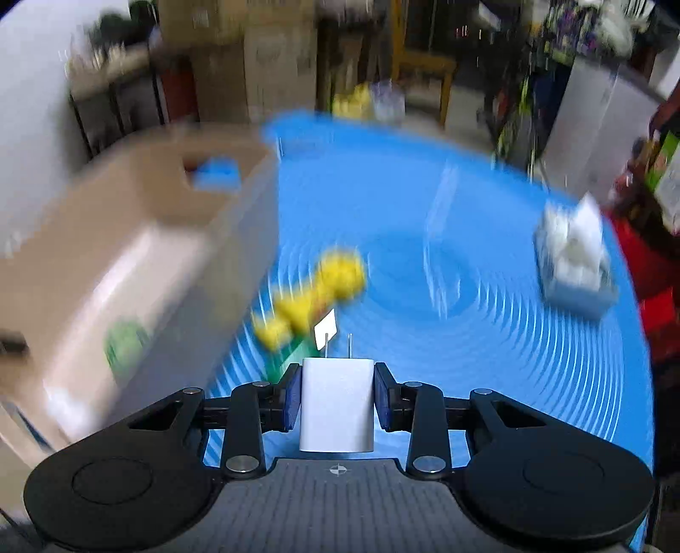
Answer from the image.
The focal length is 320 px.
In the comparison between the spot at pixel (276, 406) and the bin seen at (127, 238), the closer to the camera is the spot at pixel (276, 406).
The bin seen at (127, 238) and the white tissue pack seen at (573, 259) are 51.7 cm apart.
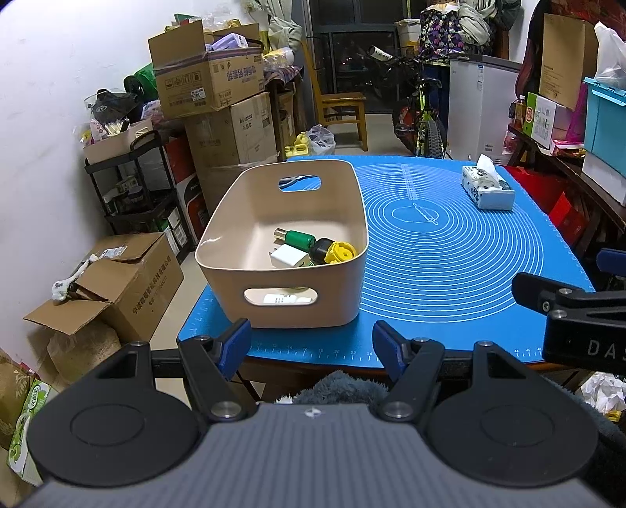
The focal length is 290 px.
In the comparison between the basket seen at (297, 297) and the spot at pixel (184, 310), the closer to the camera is the basket seen at (297, 297).
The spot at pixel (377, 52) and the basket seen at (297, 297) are 163.7 cm apart.
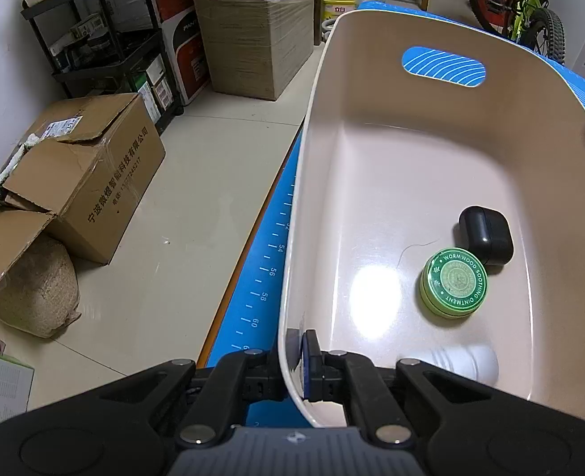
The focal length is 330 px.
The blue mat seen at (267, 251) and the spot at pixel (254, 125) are 80.7 cm apart.
